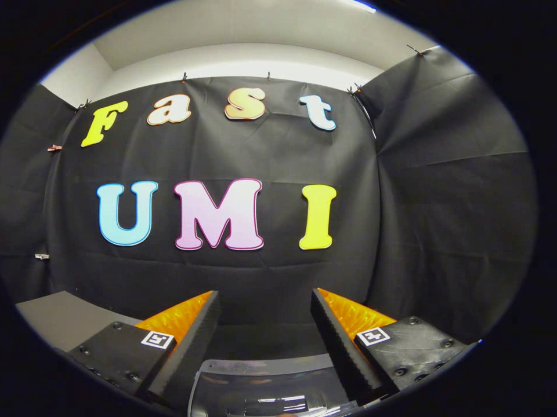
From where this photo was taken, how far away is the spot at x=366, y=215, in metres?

0.867

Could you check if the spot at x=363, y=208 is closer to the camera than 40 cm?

No

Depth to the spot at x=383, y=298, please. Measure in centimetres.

74.3

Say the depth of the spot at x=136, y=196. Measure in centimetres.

62.7

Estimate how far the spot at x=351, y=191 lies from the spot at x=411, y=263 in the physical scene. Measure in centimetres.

50.6

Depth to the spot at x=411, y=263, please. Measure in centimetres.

65.6

